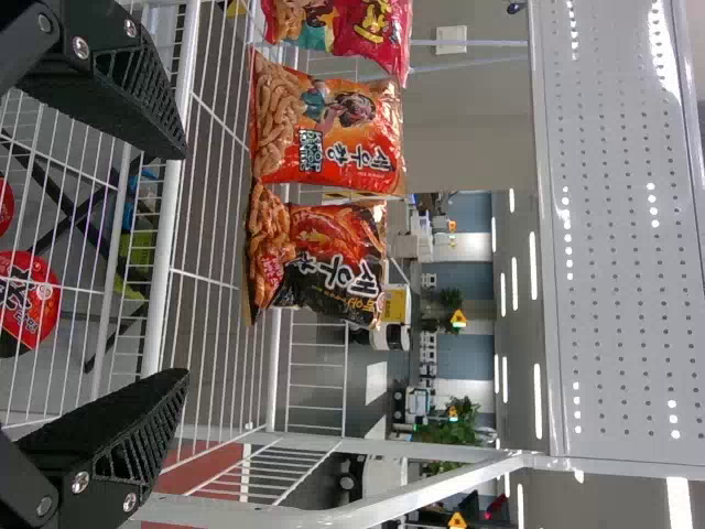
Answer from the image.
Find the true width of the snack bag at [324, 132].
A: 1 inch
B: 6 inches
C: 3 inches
B
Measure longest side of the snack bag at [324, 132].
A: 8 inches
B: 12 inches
A
